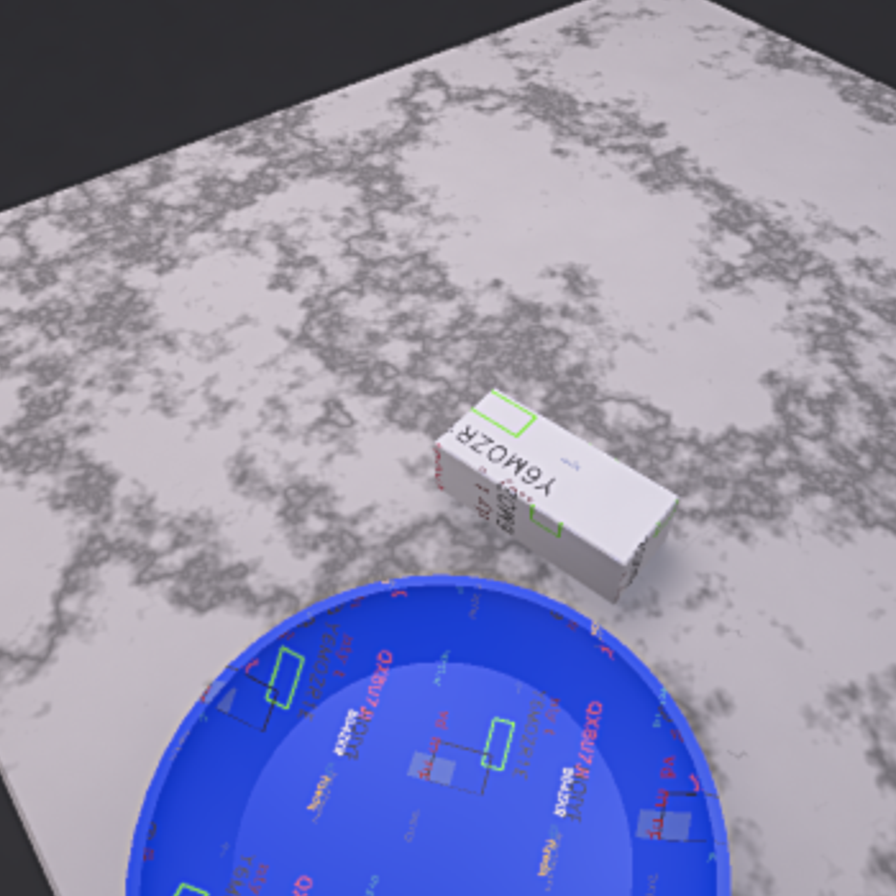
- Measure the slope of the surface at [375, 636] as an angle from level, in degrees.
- 35 deg
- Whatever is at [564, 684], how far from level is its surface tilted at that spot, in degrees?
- 33 deg
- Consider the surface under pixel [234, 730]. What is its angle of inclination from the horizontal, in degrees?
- 37 deg
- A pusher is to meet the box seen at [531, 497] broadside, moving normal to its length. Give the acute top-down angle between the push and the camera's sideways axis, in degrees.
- 48 deg
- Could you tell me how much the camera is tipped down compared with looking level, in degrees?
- 51 deg
